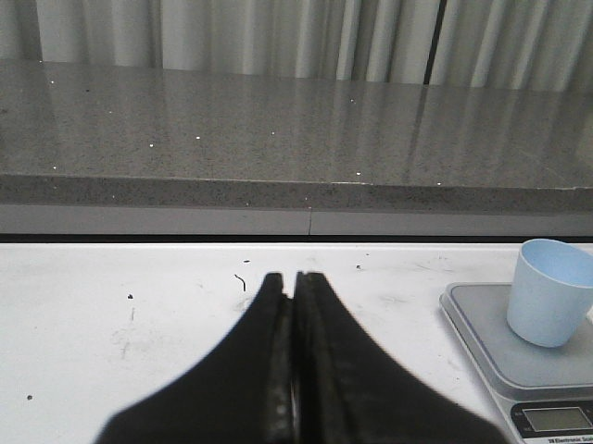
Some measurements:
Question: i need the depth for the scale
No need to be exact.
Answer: About 425 mm

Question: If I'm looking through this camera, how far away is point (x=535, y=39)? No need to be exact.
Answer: About 1144 mm

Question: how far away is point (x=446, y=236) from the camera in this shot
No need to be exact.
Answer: About 665 mm

